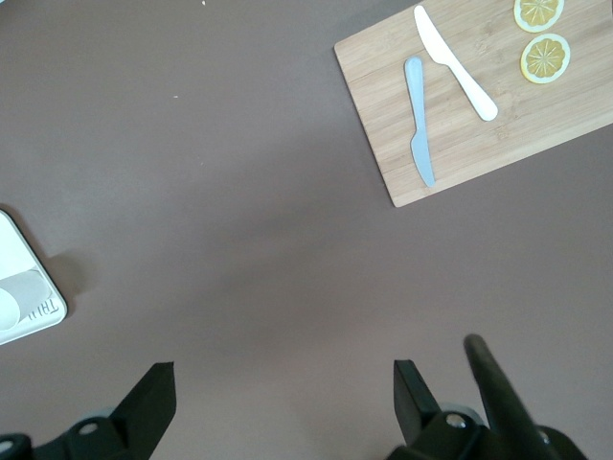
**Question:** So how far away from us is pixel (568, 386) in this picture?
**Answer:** Approx. 624 millimeters.

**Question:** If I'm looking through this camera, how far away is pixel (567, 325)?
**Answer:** Approx. 590 millimeters.

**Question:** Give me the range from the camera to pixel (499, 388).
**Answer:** Approx. 115 millimeters.

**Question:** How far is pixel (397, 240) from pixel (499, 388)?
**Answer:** Approx. 459 millimeters.

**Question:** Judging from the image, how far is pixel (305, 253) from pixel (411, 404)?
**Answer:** Approx. 464 millimeters.

